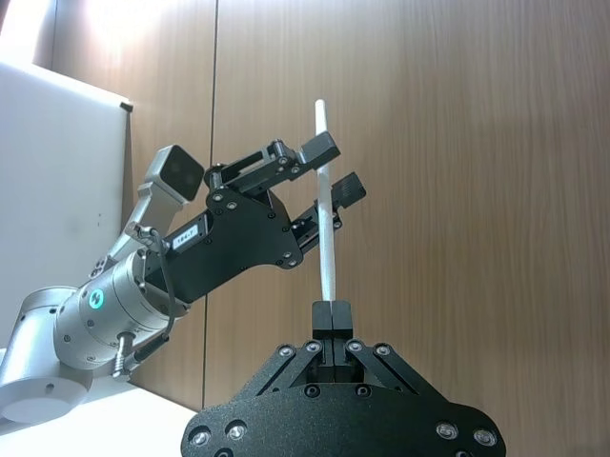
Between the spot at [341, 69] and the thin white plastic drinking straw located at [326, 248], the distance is 42.8 centimetres.
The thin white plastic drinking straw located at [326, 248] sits 18.9 centimetres from the camera.
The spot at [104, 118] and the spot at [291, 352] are 89.8 centimetres apart.
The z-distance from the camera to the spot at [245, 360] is 61.5 centimetres.
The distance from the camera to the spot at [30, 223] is 73.4 centimetres.
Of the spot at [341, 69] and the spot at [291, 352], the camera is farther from the spot at [341, 69].
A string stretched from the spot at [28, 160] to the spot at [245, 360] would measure 58.1 centimetres.
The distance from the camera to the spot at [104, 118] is 85.7 centimetres.
